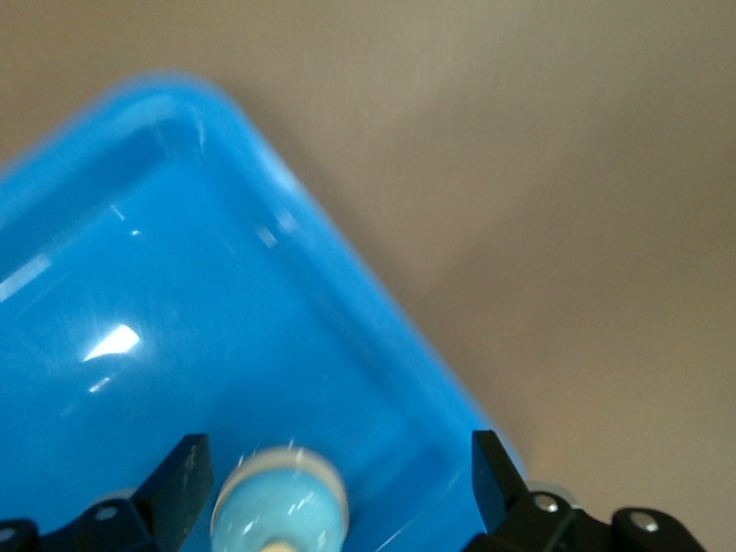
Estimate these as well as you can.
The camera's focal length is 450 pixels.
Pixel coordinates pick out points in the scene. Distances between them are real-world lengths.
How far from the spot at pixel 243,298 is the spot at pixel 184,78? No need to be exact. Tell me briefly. ~11 centimeters
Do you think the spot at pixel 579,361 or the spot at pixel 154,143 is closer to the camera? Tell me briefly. Closer: the spot at pixel 154,143
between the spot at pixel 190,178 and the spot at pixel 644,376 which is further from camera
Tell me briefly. the spot at pixel 644,376
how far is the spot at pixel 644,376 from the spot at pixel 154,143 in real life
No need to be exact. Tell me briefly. They're about 28 centimeters apart.
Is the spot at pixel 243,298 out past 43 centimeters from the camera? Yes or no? no
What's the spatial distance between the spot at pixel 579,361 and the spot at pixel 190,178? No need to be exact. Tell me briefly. Around 22 centimeters, point to point.
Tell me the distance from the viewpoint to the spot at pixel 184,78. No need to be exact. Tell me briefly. Maybe 21 centimeters.
